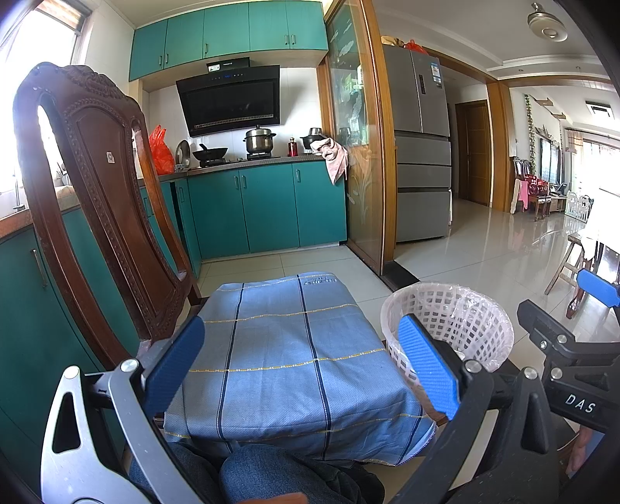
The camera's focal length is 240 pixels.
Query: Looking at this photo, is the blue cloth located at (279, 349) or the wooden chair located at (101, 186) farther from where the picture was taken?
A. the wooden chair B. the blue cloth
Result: B. the blue cloth
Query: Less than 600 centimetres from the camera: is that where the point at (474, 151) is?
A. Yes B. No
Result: A. Yes
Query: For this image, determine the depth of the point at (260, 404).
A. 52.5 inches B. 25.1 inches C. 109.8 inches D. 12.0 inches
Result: D. 12.0 inches
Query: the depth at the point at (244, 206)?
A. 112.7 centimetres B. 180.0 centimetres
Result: B. 180.0 centimetres
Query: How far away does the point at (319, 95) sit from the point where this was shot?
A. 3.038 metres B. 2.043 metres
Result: B. 2.043 metres
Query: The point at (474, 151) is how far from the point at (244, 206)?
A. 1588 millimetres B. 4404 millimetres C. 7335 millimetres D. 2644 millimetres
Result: B. 4404 millimetres
